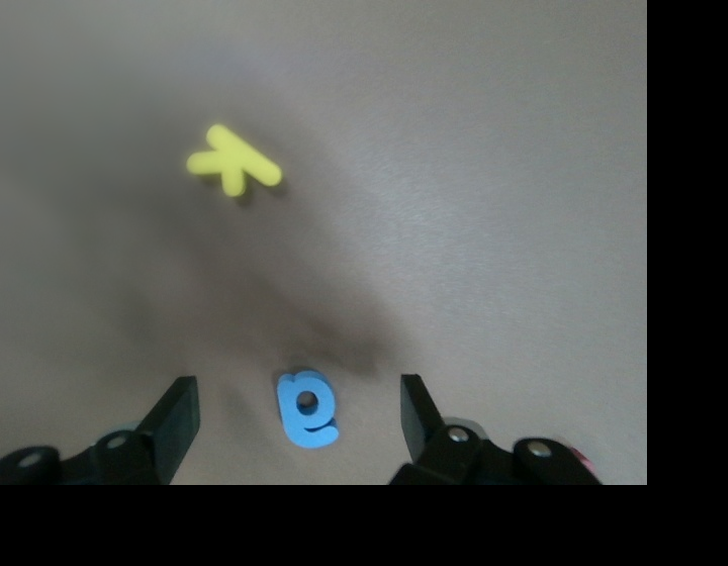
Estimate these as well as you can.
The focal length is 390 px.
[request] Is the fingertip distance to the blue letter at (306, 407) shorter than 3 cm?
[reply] yes
